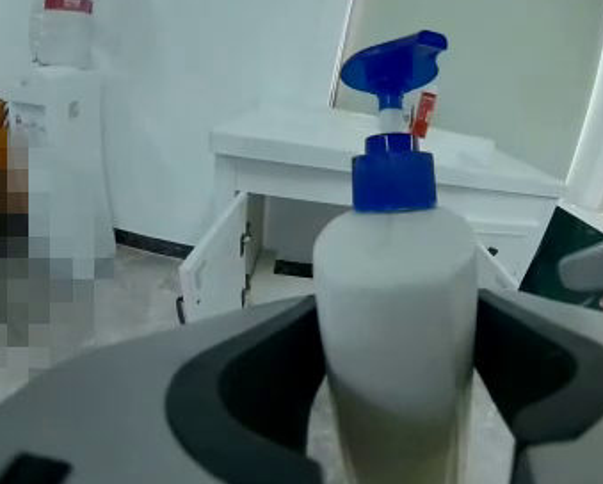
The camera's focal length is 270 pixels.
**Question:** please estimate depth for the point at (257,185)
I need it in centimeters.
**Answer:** 64 cm

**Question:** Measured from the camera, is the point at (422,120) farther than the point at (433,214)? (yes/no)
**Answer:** Yes

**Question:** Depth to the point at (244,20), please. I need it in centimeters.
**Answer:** 82 cm

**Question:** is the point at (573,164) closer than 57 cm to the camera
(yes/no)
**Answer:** No

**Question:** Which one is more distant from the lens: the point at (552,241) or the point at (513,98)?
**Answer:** The point at (513,98)

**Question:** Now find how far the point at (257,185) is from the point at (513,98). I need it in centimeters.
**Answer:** 134 cm

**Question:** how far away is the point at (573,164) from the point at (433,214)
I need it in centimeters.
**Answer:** 197 cm

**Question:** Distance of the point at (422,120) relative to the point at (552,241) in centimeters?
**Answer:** 76 cm

